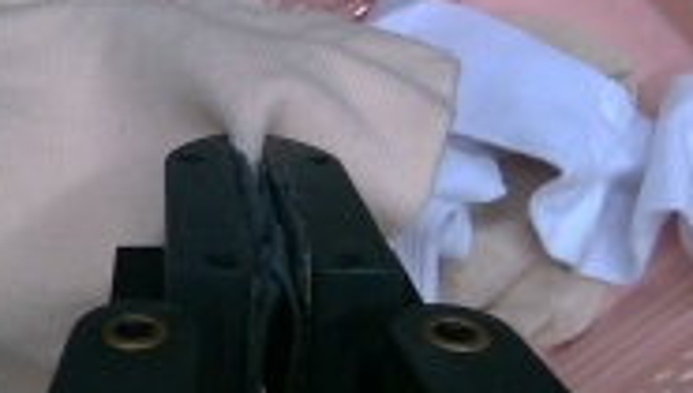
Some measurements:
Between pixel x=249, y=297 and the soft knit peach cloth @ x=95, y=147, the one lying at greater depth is the soft knit peach cloth @ x=95, y=147.
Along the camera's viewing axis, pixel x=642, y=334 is 35 cm out.
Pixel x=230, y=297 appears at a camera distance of 8 cm.
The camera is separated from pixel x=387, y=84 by 15 cm.
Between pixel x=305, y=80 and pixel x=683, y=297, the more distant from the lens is pixel x=683, y=297.
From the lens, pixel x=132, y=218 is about 14 cm away.
